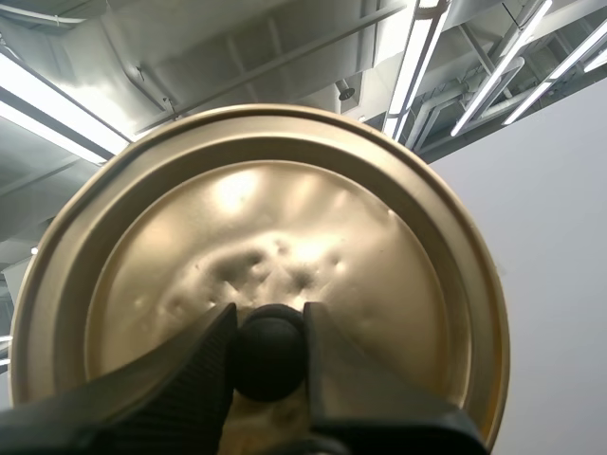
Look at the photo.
**Where along the depth axis is the spot at (500, 27), counting from the camera?**
Along the camera's viewing axis, the spot at (500, 27) is 9.6 feet out.

**Give me the range from the camera to the spot at (512, 160).**
From the viewpoint of this photo, the spot at (512, 160) is 2.6 feet away.

**Estimate the camera's range to the spot at (184, 60).**
The spot at (184, 60) sits 6.2 feet from the camera.

**What is the distance between the camera and the spot at (355, 29)?**
Seen from the camera, the spot at (355, 29) lies at a depth of 6.7 feet.

**Does the camera see the spot at (423, 97) from a shorter distance than the spot at (583, 129)?**
no

